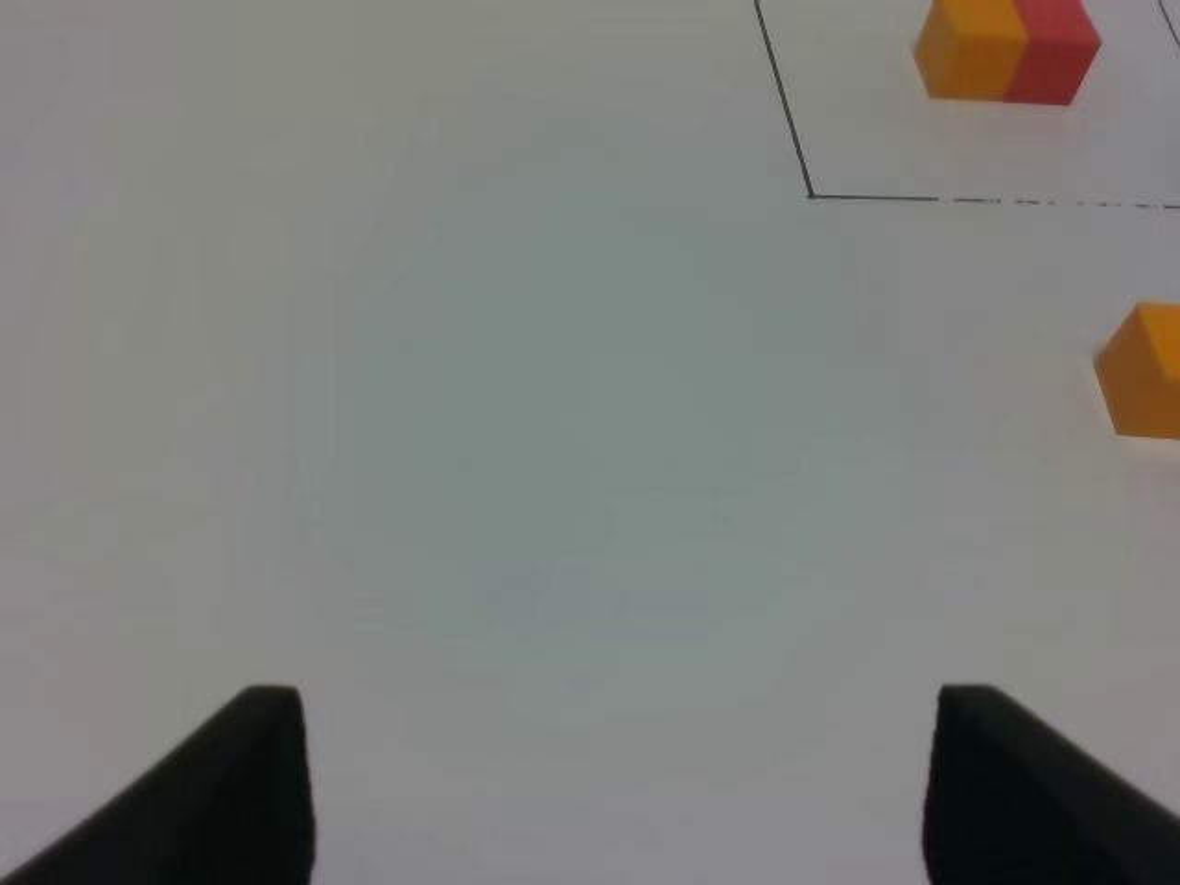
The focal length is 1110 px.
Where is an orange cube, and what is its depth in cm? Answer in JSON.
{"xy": [1142, 369], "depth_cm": 45.6}
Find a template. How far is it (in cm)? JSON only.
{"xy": [885, 148], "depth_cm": 55.8}
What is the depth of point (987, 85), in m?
0.586
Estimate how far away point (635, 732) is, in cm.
35.6
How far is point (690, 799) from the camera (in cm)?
34.5
